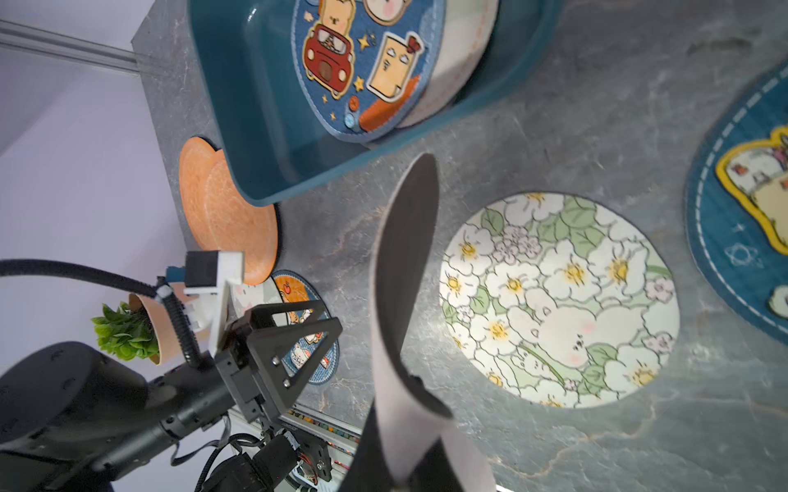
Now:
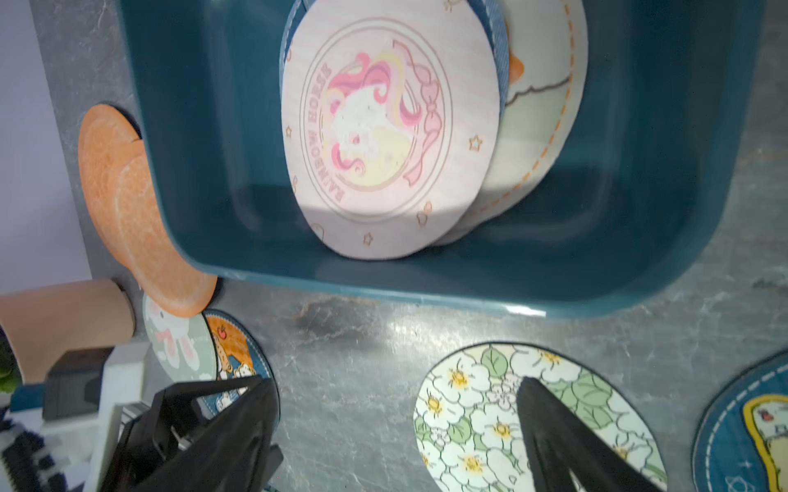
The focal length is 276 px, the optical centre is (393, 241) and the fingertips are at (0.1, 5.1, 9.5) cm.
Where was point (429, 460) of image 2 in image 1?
[461, 341]
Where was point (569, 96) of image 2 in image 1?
out of view
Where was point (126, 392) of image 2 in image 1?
[232, 271]
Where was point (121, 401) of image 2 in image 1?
[229, 279]
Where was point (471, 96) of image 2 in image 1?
out of view
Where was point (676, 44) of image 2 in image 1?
out of view
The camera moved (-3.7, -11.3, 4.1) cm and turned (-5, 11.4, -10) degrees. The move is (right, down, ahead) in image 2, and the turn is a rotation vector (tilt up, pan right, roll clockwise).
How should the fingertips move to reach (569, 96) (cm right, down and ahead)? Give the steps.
Match in image 1: out of view, so can't triangulate
Depth ≈ 15.7 cm
Right of the camera ≈ 10.0 cm
Down from the camera ≈ -7.7 cm
Offset = (right, down, depth) − fingertips = (10.0, -7.7, 15.7) − (0.1, 5.1, 9.5) = (9.9, -12.8, 6.2) cm
Would the fingertips close on that exact spot? no
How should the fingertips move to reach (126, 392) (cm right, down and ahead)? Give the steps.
Match in image 1: (232, 271)
Lens distortion: small
Without the rotation = (232, 271) rotated by (5, -11.4, 10) degrees = (147, 212)
Parallax in y = 212 − 392 = -180 px
Pixels from centre = 212 − 241 = -29 px
Depth = (focal length × move down − pixels from centre × move ahead) / parallax = (276 × (-11.3) − (-29) × 4.1) / (-180) = (-3118.8 − (-118.9)) / (-180) = -2999.9 / (-180) = 16.7 cm
Right of the camera ≈ -16.2 cm
Down from the camera ≈ 8.5 cm
Offset = (right, down, depth) − fingertips = (-16.2, 8.5, 16.7) − (0.1, 5.1, 9.5) = (-16.3, 3.4, 7.2) cm
Would the fingertips close on that exact spot? no
